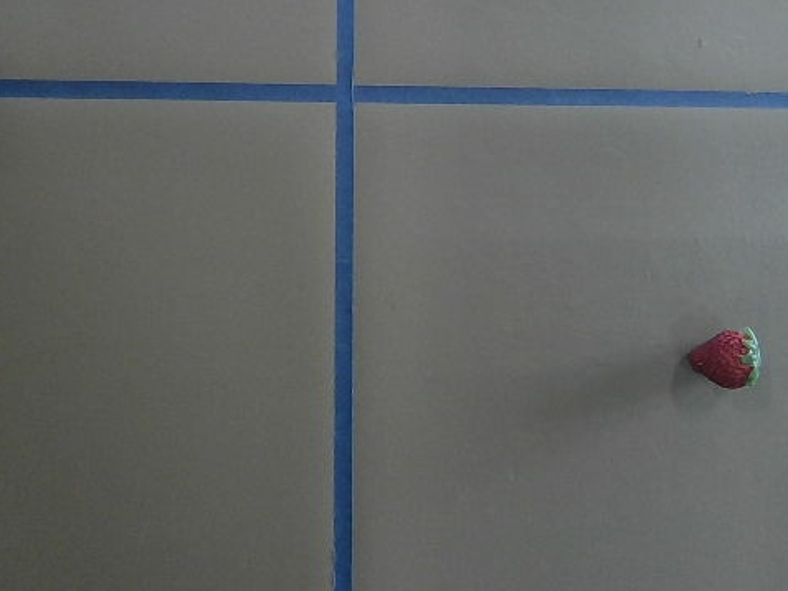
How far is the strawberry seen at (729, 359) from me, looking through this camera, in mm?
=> Around 412 mm.
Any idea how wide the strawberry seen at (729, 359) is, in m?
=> Looks like 0.036 m.
